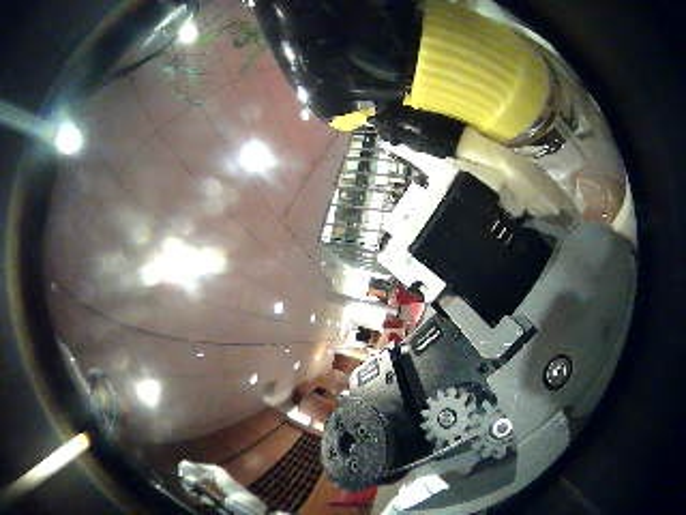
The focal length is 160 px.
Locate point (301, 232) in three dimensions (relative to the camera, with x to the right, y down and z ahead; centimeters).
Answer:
(-90.5, -47.0, 365.8)

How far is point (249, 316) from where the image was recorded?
102.61 inches

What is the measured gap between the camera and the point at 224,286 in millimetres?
2067

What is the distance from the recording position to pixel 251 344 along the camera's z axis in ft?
8.847

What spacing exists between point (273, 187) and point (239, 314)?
2.259 meters

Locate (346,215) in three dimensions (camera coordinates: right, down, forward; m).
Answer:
(0.173, -1.252, 5.348)

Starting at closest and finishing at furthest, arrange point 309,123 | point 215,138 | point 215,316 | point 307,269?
point 215,138 < point 215,316 < point 309,123 < point 307,269

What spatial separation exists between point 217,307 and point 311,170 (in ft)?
11.024

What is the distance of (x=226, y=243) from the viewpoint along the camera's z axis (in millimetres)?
2013

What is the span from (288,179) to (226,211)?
1450mm

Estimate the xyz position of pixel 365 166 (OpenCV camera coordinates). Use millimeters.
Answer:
(874, -3109, 5395)

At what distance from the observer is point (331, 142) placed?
13.174 feet

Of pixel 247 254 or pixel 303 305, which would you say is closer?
pixel 247 254

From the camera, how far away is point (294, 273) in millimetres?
3701

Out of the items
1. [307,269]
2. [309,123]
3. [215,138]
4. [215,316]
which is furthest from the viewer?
[307,269]

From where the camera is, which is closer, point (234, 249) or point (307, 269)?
point (234, 249)

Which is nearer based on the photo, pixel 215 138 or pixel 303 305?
pixel 215 138

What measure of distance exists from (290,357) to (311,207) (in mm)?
4096

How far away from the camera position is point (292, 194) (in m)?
3.148

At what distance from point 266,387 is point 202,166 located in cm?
473.6

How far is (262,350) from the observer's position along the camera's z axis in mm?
2987

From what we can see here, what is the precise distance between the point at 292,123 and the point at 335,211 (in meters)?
3.077

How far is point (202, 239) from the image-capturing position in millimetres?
1659
